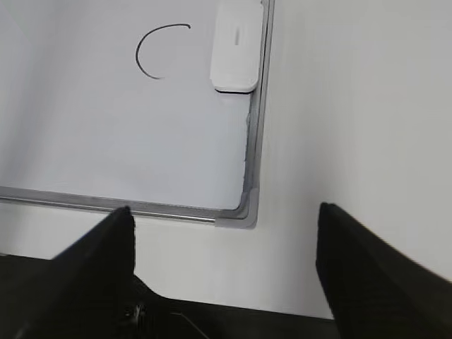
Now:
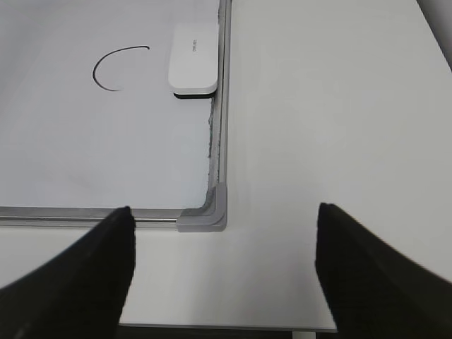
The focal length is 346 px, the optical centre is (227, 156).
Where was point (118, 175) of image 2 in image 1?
[165, 171]
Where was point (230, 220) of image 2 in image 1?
[260, 220]
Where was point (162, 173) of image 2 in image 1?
[202, 172]
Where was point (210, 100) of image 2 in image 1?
[249, 96]
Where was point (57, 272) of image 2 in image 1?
on the gripper
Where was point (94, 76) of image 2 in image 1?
[137, 60]
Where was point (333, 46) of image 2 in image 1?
[379, 35]
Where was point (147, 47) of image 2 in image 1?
[189, 26]
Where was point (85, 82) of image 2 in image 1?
[128, 66]
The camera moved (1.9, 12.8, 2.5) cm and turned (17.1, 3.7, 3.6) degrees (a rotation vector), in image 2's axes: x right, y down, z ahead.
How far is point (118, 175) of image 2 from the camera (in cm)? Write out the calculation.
In image 1: (165, 171)
Lens distortion: small
Without the rotation = (165, 171) rotated by (-17.1, -3.7, -3.6) degrees = (141, 285)
Parallax in y = 285 - 175 = 110 px
Pixels from centre = 285 - 156 = 129 px
Depth = (focal length * move down - pixels from centre * move ahead) / parallax = (346 * 12.8 - 129 * 2.5) / 110 = (4428.8 - 322.5) / 110 = 4106.3 / 110 = 37.3 cm
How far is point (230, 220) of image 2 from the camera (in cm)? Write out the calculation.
In image 1: (260, 220)
Lens distortion: small
Without the rotation = (260, 220) rotated by (-17.1, -3.7, -3.6) degrees = (248, 334)
Parallax in y = 334 - 220 = 114 px
Pixels from centre = 334 - 156 = 178 px
Depth = (focal length * move down - pixels from centre * move ahead) / parallax = (346 * 12.8 - 178 * 2.5) / 114 = (4428.8 - 445) / 114 = 3983.8 / 114 = 34.9 cm
